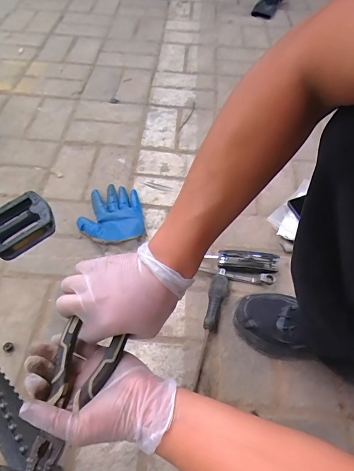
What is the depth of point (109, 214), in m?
0.729
